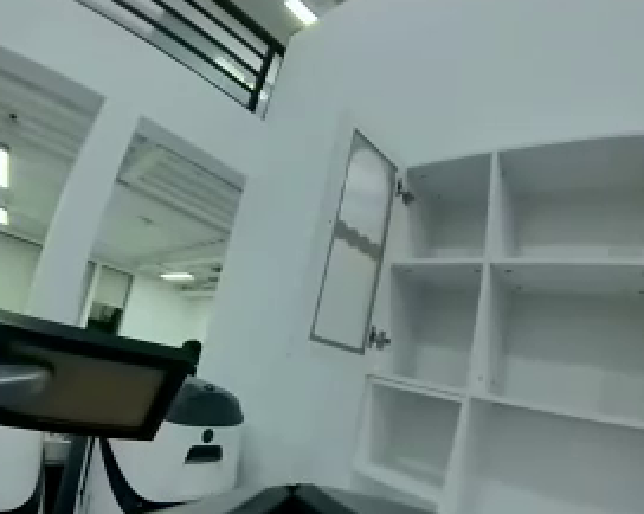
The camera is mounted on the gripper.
Of the spot at pixel 595,207 and the spot at pixel 434,249, is the latter farther from the camera? Yes or no?

yes

Camera-to-shelf at pixel 590,287 range (millimetres)? Digits only.

789

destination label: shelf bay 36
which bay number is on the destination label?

bay 36

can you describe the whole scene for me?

the camera looks up at a tall white wall with empty white shelving on the right and a framed glass door swung open beside it. on the left there are big openings into another lit room, with a dark railing up above. some black and white equipment sits in the lower left corner.

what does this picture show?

a tilted view of a white room with an empty wall cabinet, its small glass door hanging open, and some dark and white equipment at the lower left.

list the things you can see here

white shelves, an open glass cabinet door, metal hinges, a dark railing, ceiling lights, and some black and white equipment.

